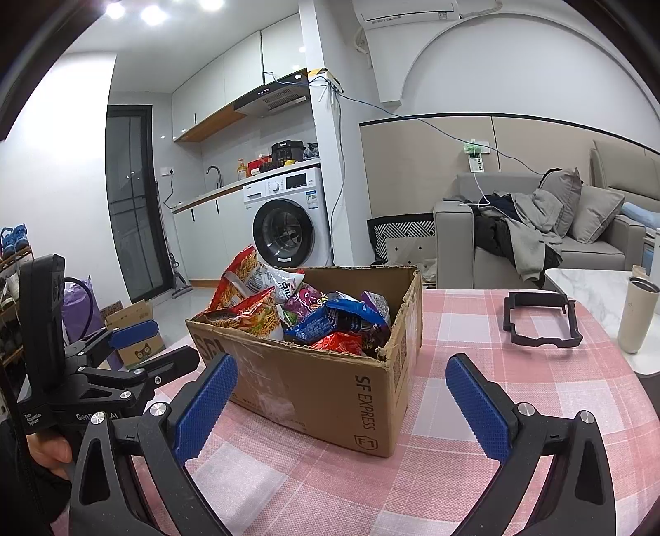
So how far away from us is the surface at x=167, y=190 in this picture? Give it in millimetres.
2510 mm
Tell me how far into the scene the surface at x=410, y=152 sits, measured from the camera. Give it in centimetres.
238.0 cm
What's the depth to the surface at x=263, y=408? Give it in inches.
9.2 in
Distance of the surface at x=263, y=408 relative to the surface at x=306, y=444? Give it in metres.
0.059 m
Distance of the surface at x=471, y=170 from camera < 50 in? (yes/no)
no
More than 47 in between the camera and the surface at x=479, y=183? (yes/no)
yes
